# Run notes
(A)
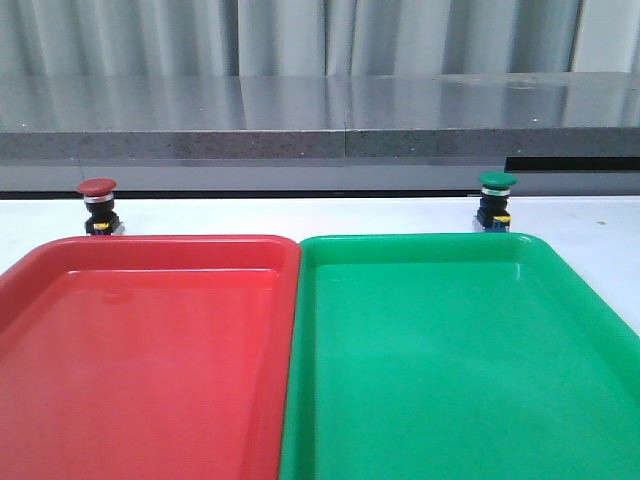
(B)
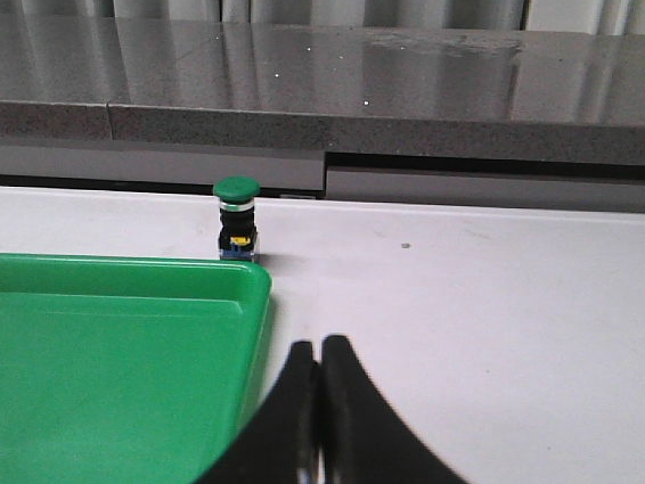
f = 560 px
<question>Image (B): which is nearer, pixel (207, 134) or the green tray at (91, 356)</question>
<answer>green tray at (91, 356)</answer>
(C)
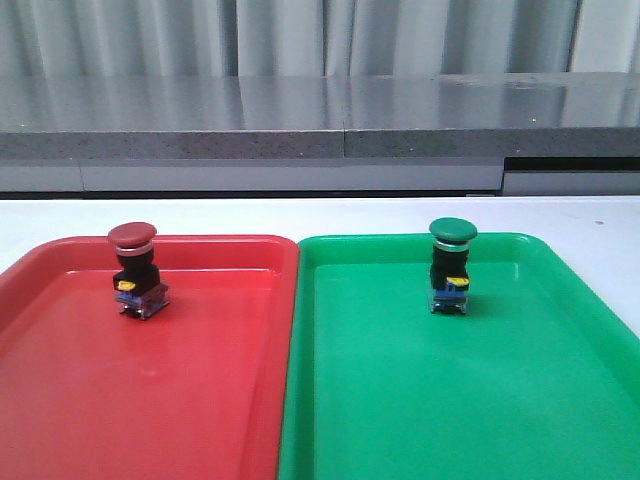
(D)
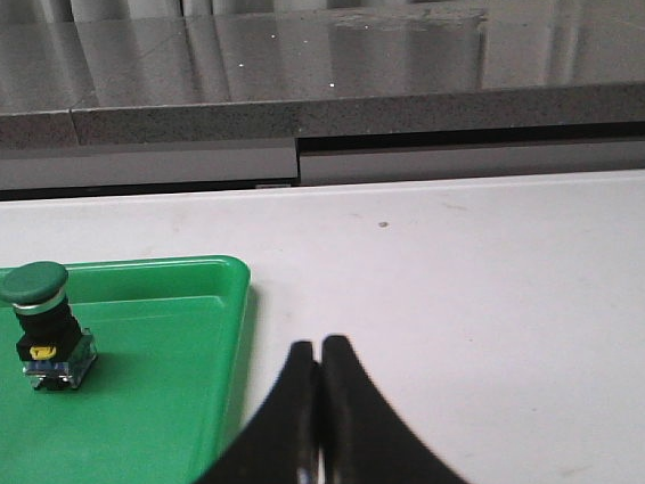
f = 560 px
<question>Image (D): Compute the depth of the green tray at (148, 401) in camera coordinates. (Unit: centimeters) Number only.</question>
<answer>34.9</answer>
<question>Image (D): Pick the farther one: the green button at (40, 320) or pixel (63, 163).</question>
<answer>pixel (63, 163)</answer>
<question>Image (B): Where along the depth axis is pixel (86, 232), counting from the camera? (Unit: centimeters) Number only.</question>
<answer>53.5</answer>
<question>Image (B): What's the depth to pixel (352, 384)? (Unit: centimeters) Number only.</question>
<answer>9.3</answer>
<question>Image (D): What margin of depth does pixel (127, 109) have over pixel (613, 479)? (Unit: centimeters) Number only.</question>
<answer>26.7</answer>
